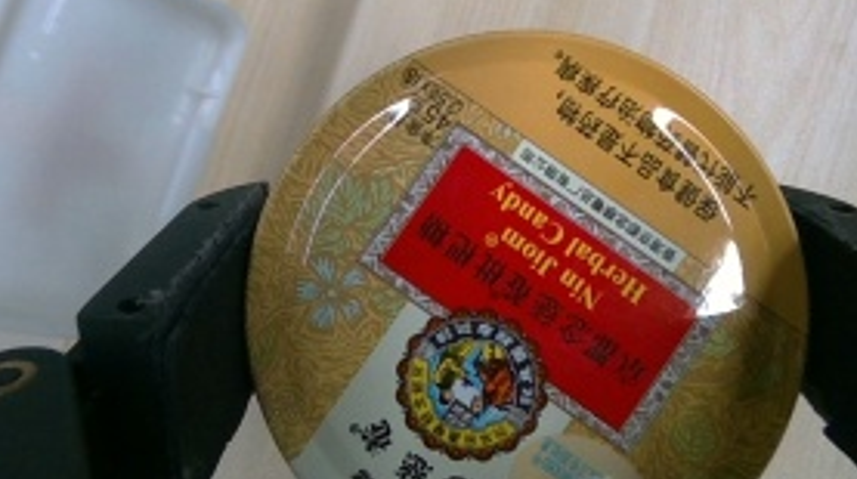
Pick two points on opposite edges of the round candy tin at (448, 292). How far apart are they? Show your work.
Actual span ≈ 6.6 cm
Opposite edges: (251, 295), (802, 289)
Span in the image = √((802 - 251)² + (295 - 289)²) = 551 px
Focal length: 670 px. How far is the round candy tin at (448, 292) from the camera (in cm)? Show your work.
Distance = focal length × actual span / span in the image = 670 × 6.6 / 551 = 8.0 cm
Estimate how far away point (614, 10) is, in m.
0.196
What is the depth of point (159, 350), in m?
0.065
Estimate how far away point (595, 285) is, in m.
0.079
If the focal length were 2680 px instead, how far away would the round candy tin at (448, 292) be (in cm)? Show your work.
Distance = focal length × actual span / span in the image = 2680 × 6.6 / 551 = 32.1 cm
